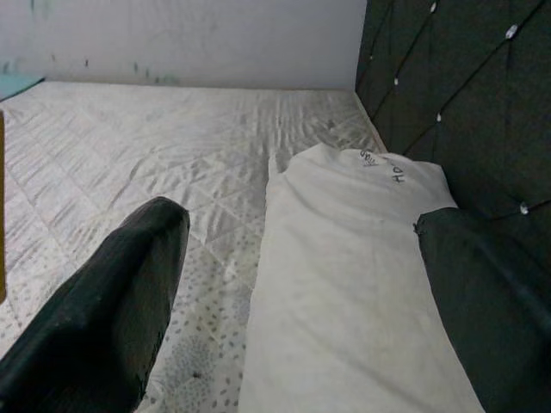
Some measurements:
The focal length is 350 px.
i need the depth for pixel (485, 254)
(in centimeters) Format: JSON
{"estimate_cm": 7.5}
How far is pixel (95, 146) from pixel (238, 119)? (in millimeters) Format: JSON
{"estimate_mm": 424}
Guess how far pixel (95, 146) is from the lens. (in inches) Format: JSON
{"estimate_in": 37.4}
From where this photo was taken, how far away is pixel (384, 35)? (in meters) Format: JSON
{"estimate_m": 1.015}
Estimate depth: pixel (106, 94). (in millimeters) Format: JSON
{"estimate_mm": 1284}
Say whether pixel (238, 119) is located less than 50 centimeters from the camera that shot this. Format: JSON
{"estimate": false}
